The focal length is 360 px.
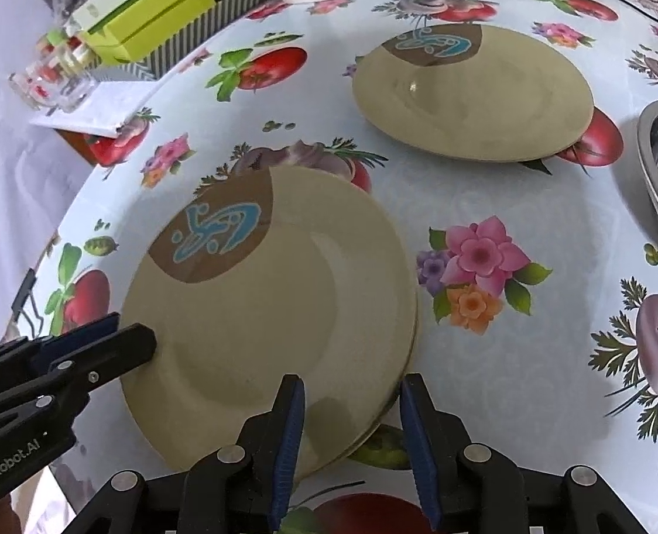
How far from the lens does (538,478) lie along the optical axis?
0.065 metres

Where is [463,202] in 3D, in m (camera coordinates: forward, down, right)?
(0.166, -0.033, 0.066)

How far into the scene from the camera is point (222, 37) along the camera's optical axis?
355 millimetres

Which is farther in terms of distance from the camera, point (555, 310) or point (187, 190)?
point (187, 190)

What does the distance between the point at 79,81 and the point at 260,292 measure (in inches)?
24.19

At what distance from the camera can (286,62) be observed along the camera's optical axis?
0.277 meters

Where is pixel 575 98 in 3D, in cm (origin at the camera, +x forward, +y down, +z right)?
(15.8, -10.3, 14.2)

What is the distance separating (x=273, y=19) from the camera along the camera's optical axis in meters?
0.347

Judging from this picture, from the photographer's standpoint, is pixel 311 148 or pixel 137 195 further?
pixel 137 195

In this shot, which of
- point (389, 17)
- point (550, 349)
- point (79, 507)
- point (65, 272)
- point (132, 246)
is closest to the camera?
point (550, 349)

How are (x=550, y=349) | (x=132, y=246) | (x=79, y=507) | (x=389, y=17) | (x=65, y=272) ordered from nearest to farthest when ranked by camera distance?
(x=550, y=349) < (x=79, y=507) < (x=132, y=246) < (x=65, y=272) < (x=389, y=17)

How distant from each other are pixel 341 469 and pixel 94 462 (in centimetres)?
15.7

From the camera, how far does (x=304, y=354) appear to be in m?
0.146

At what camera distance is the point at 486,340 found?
0.134m

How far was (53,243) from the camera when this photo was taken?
0.921 ft

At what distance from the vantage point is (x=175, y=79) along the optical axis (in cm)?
33.2

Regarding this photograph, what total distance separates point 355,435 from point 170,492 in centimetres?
6.9

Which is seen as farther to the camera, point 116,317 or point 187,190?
point 187,190

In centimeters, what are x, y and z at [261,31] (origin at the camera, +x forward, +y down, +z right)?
(33.4, -26.3, -7.8)

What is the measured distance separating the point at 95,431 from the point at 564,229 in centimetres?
28.3

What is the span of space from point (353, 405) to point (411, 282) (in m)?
0.050

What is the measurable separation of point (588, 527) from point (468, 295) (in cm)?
11.0

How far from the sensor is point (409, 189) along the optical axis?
178 millimetres
